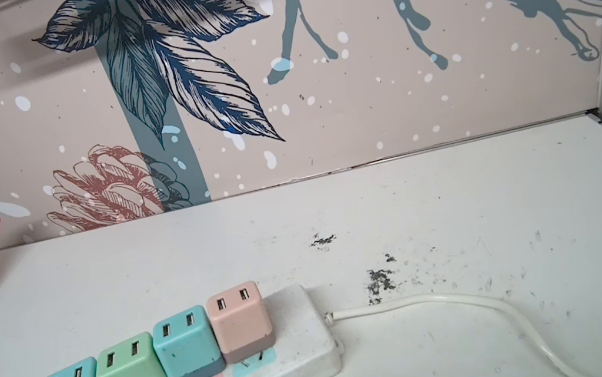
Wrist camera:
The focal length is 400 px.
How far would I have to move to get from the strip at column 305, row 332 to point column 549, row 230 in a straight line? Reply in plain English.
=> That's roughly 24.0 cm.
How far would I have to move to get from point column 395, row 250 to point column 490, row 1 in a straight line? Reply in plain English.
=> That's roughly 31.9 cm.
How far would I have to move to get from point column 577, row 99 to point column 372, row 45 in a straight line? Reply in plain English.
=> That's roughly 27.7 cm.
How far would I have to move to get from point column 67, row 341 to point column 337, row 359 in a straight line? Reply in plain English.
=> That's roughly 30.9 cm.
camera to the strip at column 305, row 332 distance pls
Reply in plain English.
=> It's 30.7 cm away.
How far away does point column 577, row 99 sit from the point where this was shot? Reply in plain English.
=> About 55.6 cm from the camera.
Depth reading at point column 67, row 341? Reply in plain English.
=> Close to 41.3 cm.
